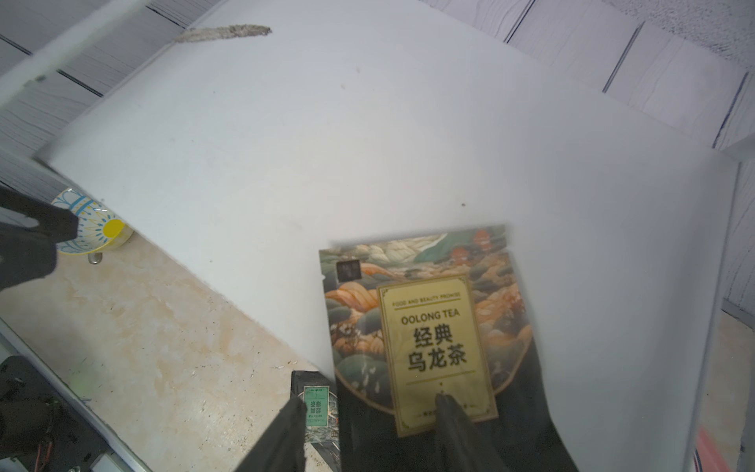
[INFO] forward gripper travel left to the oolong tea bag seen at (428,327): 17 millimeters
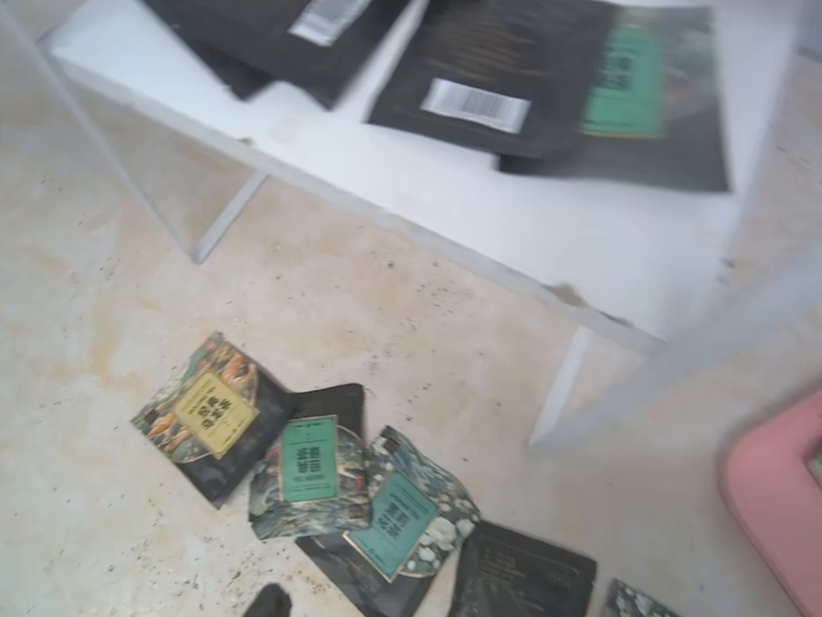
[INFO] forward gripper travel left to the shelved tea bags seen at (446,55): 147 millimeters
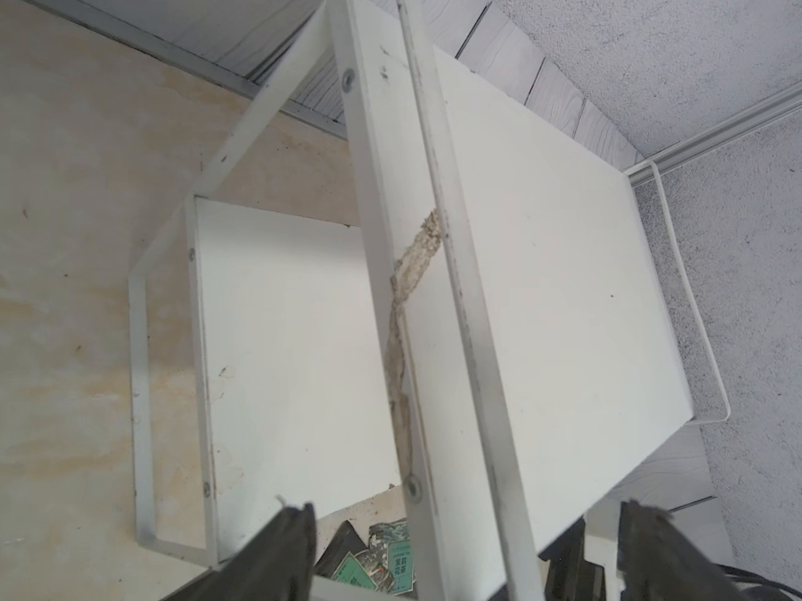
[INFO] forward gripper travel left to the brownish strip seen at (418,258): 64 millimeters
